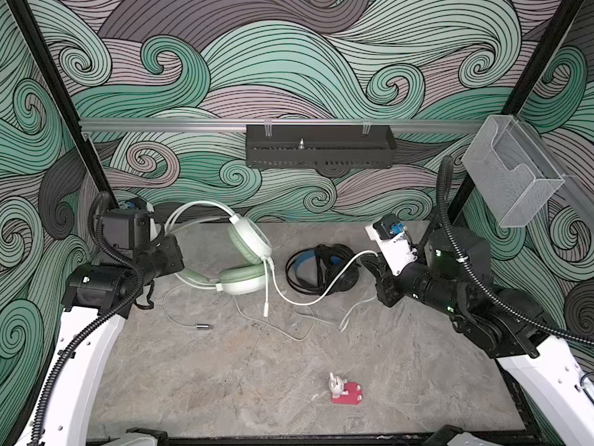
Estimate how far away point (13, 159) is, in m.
0.763
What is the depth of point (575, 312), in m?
0.768
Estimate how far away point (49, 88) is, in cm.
88.2
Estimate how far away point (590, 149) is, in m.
0.732
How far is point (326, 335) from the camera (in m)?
0.965
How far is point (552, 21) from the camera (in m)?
0.800
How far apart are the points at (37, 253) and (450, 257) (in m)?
0.897
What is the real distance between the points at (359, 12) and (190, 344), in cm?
92.8
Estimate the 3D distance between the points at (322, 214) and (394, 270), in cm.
73.7
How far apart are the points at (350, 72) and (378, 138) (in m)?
0.202
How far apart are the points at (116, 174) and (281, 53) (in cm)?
65.0
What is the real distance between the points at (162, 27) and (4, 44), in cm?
34.0
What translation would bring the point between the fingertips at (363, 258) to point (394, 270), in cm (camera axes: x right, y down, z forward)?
2.1, 1.7, -10.3
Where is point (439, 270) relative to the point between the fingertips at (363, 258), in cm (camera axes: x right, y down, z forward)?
5.1, 1.3, -18.4
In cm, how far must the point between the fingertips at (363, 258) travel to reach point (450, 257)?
21.3
